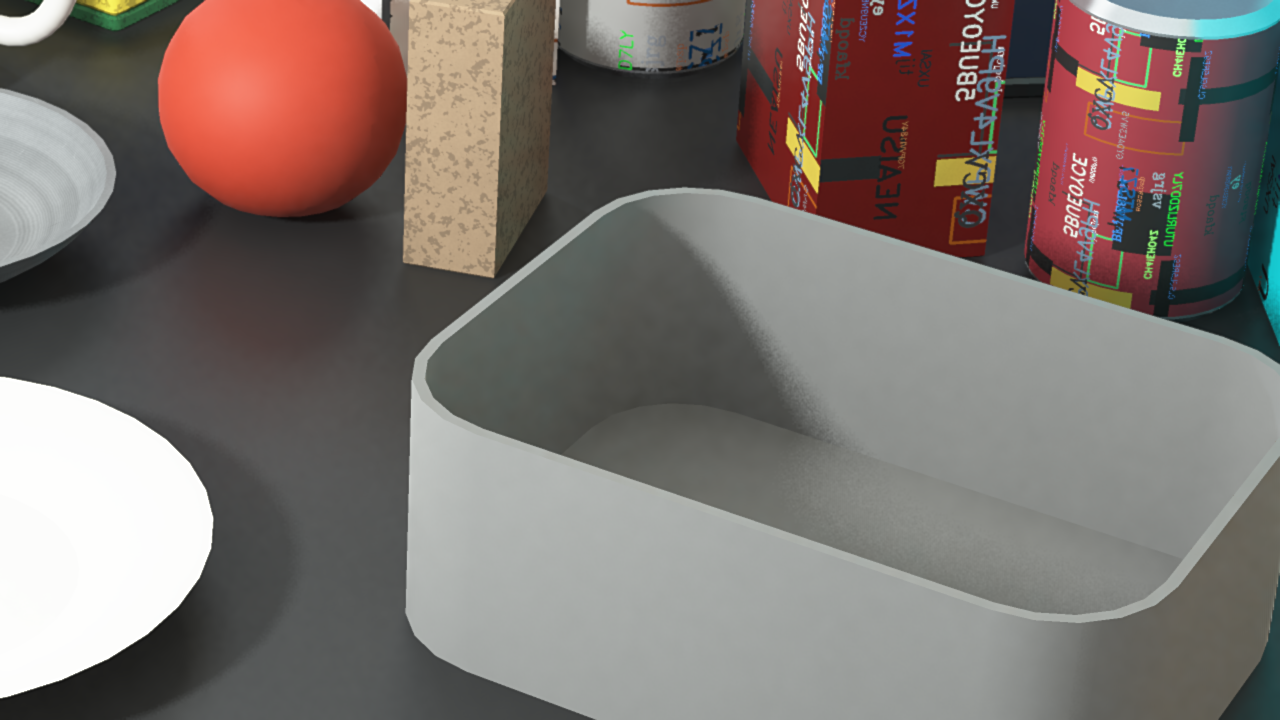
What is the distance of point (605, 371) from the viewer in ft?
3.54

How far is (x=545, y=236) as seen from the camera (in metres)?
1.19

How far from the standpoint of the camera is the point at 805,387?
107.8cm

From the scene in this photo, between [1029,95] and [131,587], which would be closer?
[131,587]

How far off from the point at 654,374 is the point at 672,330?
0.052ft

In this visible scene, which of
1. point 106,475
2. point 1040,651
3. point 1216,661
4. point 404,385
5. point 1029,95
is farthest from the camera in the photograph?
point 1029,95

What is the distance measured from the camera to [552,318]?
3.396 feet

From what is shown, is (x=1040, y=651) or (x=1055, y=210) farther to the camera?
(x=1055, y=210)

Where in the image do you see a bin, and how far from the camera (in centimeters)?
(846, 451), 107.9 centimeters

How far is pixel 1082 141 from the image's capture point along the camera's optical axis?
1.14 metres

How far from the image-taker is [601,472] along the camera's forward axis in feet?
3.03

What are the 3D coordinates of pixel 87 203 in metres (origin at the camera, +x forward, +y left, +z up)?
(1.157, 0.181, 0.051)

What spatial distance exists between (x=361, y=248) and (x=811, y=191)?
15.1 cm

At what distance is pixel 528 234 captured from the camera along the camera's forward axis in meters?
1.20

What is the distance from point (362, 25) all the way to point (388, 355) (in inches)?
4.69

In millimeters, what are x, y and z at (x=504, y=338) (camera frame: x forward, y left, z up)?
(1010, 39, 6)

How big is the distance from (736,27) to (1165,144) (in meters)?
0.23

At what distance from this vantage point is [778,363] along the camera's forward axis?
1.08m
